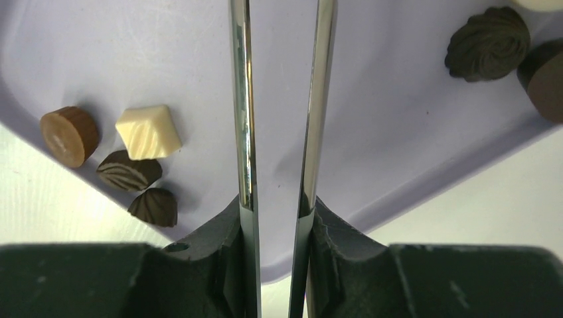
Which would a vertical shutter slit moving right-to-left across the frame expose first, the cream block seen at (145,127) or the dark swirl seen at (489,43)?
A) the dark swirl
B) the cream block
A
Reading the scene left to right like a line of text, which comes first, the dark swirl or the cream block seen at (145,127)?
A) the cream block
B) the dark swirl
A
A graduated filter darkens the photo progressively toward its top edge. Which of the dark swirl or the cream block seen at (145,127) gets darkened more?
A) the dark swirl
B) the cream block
A
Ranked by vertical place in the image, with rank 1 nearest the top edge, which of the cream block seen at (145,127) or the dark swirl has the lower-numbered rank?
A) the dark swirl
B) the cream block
A
